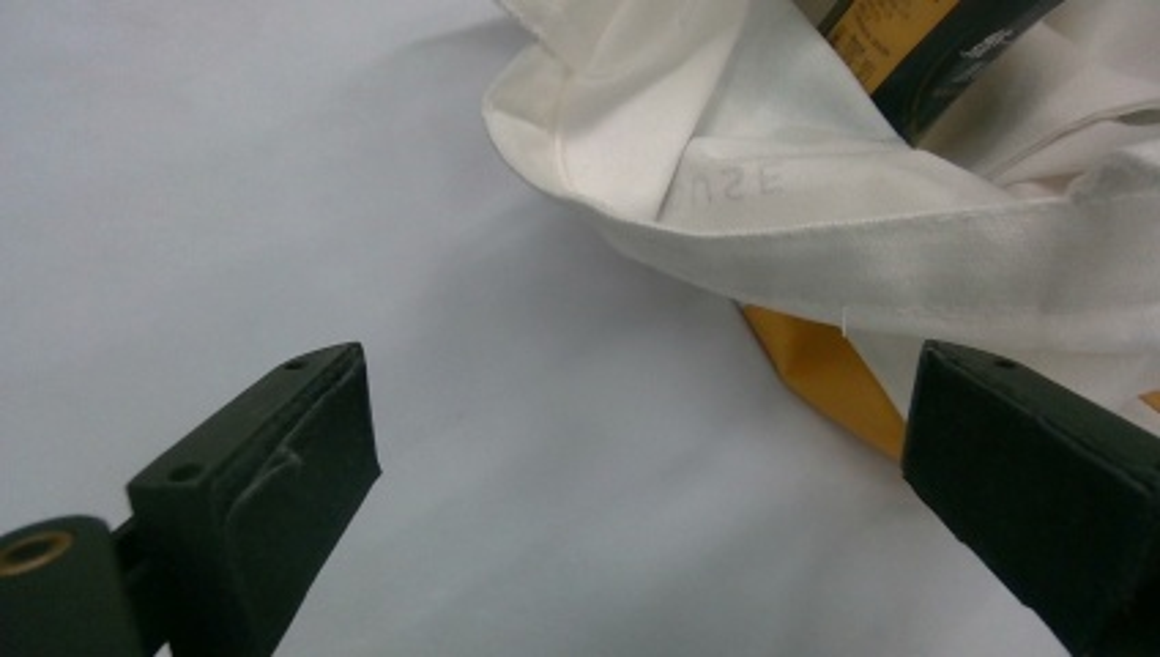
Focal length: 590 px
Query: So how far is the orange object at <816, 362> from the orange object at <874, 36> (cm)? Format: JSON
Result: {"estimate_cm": 10.1}
